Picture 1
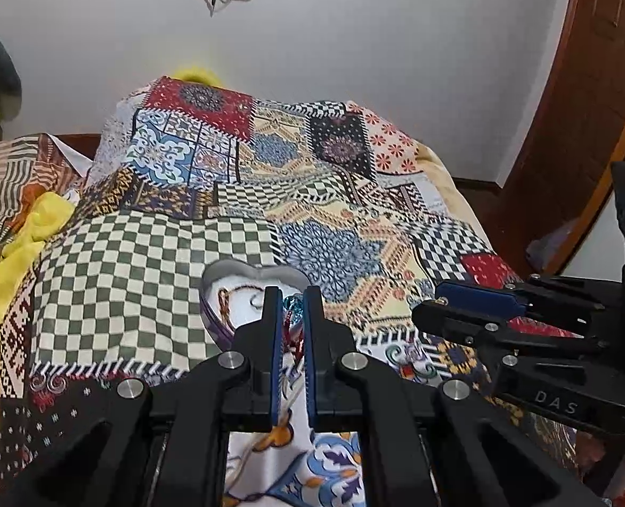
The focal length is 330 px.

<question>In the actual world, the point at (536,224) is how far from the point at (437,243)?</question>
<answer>179.6 centimeters</answer>
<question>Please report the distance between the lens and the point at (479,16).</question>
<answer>124.0 centimeters</answer>
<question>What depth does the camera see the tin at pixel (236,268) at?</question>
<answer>29.8 centimeters</answer>
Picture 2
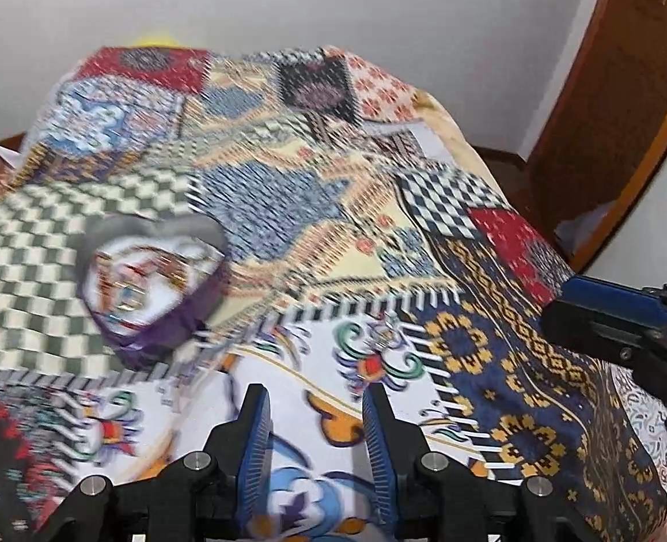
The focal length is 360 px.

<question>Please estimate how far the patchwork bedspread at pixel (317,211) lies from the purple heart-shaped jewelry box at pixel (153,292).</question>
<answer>13.3 centimeters</answer>
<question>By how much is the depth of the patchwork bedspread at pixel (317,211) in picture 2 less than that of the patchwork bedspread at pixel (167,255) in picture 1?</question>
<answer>4.4 centimeters</answer>
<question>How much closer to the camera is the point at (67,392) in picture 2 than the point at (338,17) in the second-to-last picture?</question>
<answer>101.7 centimeters</answer>
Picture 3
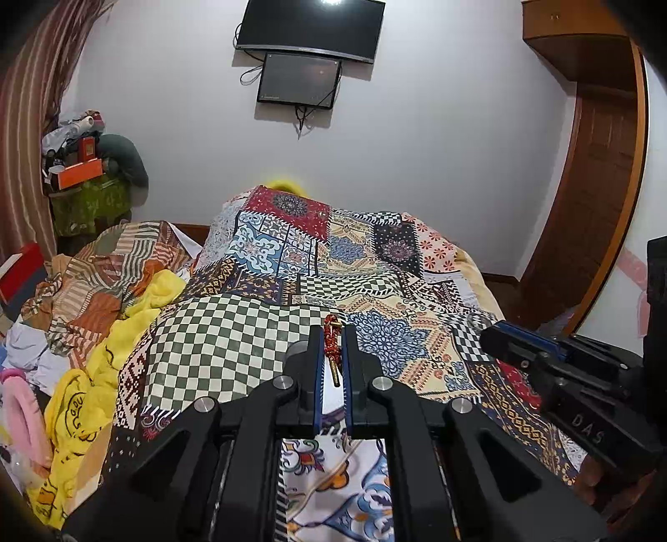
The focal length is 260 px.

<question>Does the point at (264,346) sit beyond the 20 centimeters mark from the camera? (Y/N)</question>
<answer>Y</answer>
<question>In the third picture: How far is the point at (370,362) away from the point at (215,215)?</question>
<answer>157.2 centimeters</answer>
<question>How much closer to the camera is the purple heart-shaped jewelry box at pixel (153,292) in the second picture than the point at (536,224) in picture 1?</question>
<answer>153.7 centimeters</answer>
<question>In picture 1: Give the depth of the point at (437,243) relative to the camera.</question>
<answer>43.2 centimeters</answer>
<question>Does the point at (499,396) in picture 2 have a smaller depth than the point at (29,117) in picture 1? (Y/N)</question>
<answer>Y</answer>
